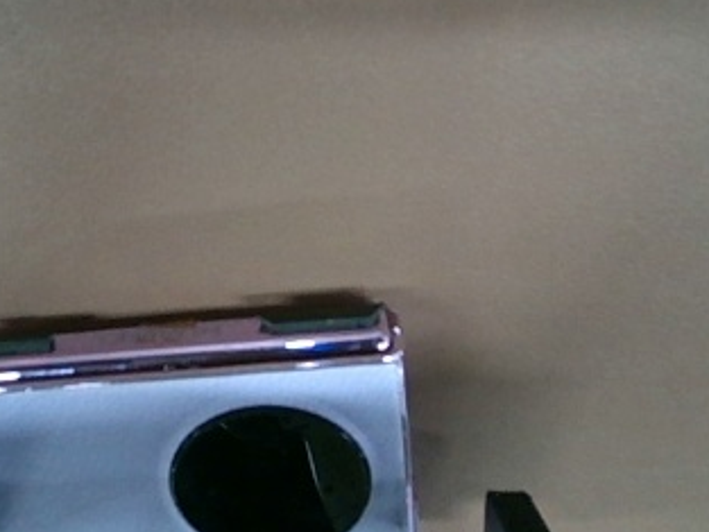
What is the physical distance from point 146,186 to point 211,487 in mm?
51

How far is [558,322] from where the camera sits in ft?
0.496

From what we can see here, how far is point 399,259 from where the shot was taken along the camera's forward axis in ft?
0.471

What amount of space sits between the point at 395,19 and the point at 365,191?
0.090ft

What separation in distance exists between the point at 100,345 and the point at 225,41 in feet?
0.174

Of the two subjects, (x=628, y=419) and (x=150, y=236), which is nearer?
(x=150, y=236)

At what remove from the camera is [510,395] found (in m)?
0.159

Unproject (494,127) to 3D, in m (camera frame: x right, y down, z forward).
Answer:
(0.021, -0.021, 0.132)

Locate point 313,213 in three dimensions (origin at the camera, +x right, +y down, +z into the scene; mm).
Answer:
(-7, -8, 138)

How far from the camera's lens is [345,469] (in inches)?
5.72

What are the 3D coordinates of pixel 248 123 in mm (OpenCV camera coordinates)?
(-16, -21, 129)

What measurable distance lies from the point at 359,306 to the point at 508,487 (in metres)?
0.051

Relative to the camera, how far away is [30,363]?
137 mm

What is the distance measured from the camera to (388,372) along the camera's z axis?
13.6 centimetres

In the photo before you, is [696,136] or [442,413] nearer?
[696,136]

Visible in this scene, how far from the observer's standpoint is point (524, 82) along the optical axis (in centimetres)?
12.9

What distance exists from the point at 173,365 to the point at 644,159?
0.079 metres

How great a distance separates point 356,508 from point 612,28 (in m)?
0.085

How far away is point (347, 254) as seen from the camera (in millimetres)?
143

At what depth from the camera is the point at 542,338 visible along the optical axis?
0.153 metres

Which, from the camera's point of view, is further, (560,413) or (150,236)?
(560,413)
